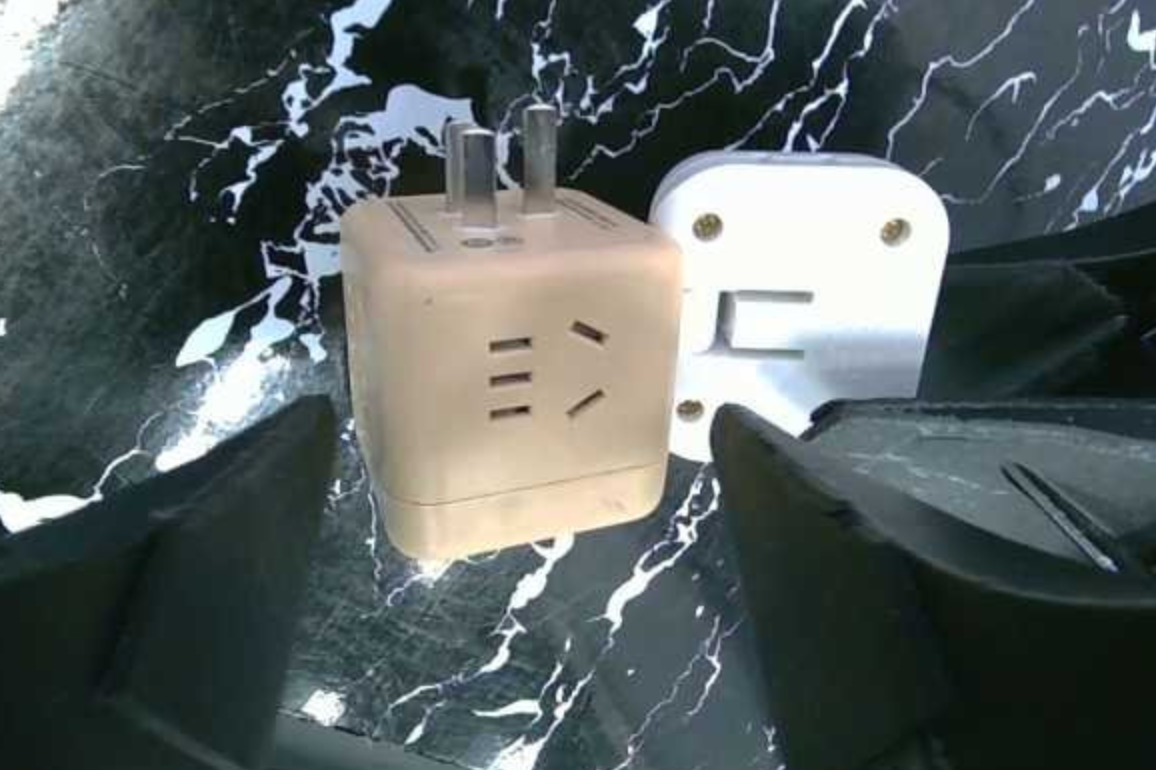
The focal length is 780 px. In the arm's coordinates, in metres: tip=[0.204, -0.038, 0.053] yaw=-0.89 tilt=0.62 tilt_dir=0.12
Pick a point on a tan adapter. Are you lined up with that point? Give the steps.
Tan adapter: pixel (513, 317)
Where the gripper would land, going straight down: (524, 426)
Gap right in the image ~ -0.009 m
Gap up in the image ~ 0.028 m
Image right, in the arm's axes = (cos(yaw), sin(yaw)) = (cos(-0.89), sin(-0.89)) = (0.629, -0.777)
Image up, in the arm's axes = (-sin(yaw), cos(yaw)) = (0.777, 0.629)
Move = gap right * image right + gap up * image up = -0.009 * (0.629, -0.777) + 0.028 * (0.777, 0.629) = (0.016, 0.025) m
Goal = tip + move = (0.204, -0.038) + (0.016, 0.025) = (0.220, -0.013) m
Distance to move = sqrt(0.016**2 + 0.025**2) = 0.030 m
Lined up (within 0.02 m)? 0.030 >= 0.02, so no
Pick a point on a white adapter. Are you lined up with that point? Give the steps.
White adapter: pixel (815, 253)
Where the gripper would land, going straight down: (524, 426)
Gap right in the image ~ 0.057 m
Gap up in the image ~ 0.031 m
Image right, in the arm's axes = (cos(yaw), sin(yaw)) = (cos(-0.89), sin(-0.89)) = (0.629, -0.777)
Image up, in the arm's axes = (-sin(yaw), cos(yaw)) = (0.777, 0.629)
Move = gap right * image right + gap up * image up = 0.057 * (0.629, -0.777) + 0.031 * (0.777, 0.629) = (0.060, -0.025) m
Goal = tip + move = (0.204, -0.038) + (0.060, -0.025) = (0.264, -0.063) m
Distance to move = sqrt(0.060**2 + (-0.025)**2) = 0.065 m
Lined up (within 0.02 m)? 0.065 >= 0.02, so no
